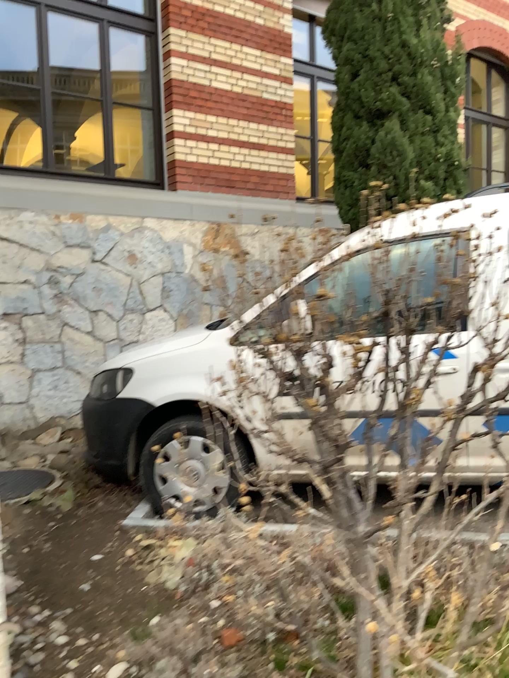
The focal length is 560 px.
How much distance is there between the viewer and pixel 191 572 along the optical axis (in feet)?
7.27

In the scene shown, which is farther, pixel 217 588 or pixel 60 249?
pixel 60 249

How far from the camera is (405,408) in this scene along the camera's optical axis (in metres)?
1.41

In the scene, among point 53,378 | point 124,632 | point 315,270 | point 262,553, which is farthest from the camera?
point 53,378

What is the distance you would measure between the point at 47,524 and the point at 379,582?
1.89 m

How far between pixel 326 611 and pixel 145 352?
5.95ft

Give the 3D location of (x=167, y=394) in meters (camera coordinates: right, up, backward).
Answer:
(-0.48, -0.35, -3.13)

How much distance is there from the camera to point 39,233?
477 centimetres

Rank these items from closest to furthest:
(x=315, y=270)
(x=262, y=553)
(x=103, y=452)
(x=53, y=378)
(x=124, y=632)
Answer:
(x=315, y=270) < (x=262, y=553) < (x=124, y=632) < (x=103, y=452) < (x=53, y=378)

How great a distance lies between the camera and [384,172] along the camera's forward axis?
16.1 ft

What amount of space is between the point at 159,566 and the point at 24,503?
4.17 ft

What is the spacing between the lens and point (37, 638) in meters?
2.08

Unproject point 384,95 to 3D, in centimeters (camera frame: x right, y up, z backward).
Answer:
(115, 207, -494)

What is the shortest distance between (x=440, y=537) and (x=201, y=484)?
2.54 ft

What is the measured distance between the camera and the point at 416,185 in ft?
16.3

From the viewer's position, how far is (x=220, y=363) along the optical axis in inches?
119

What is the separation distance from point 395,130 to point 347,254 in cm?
388

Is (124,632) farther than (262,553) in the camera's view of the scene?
Yes

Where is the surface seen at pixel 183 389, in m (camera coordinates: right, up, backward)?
(-0.39, -0.32, -3.10)

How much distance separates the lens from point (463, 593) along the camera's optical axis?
1708mm

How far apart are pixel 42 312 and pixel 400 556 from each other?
406 cm

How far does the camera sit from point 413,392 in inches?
57.3
